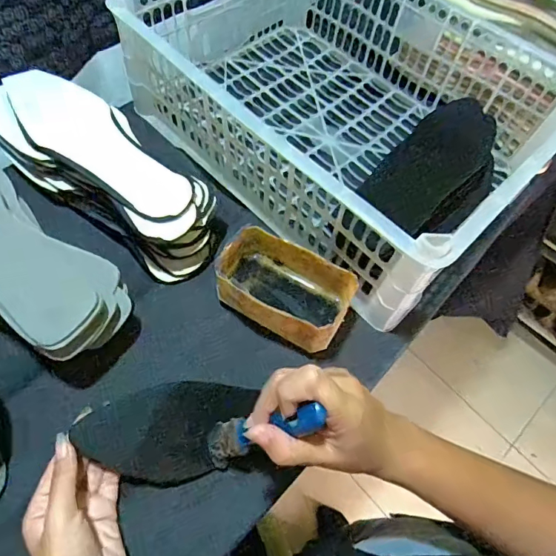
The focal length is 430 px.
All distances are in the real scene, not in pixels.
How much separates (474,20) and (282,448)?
487 mm

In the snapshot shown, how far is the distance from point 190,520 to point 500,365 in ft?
4.272

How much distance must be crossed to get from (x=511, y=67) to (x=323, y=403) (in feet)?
1.473

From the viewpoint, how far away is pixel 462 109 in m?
0.479

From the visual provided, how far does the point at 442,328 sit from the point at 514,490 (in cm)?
119.0

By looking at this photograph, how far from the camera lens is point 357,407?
258 mm

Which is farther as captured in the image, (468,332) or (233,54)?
(468,332)

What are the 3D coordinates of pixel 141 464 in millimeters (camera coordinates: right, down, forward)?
(-110, 150, 354)

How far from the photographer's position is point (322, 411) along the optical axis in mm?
247

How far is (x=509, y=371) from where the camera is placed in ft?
4.551

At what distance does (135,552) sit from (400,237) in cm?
31.7

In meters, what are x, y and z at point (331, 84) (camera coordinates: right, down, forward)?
(0.077, -0.278, 0.598)

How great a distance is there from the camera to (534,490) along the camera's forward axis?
0.321 meters

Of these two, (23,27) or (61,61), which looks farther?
(61,61)

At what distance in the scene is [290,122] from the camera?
0.560 meters

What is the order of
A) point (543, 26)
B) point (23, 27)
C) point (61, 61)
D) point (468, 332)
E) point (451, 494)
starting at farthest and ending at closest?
point (468, 332)
point (61, 61)
point (23, 27)
point (543, 26)
point (451, 494)

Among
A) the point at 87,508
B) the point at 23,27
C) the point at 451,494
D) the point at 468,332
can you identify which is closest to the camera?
the point at 451,494

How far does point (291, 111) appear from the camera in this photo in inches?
22.49

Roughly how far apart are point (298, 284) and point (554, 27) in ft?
1.280

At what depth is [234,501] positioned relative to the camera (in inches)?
14.32

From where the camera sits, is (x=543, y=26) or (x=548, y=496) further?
(x=543, y=26)

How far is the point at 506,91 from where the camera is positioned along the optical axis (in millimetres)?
489

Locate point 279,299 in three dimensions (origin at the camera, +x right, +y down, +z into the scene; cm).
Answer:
(0.1, 2.2, 45.6)
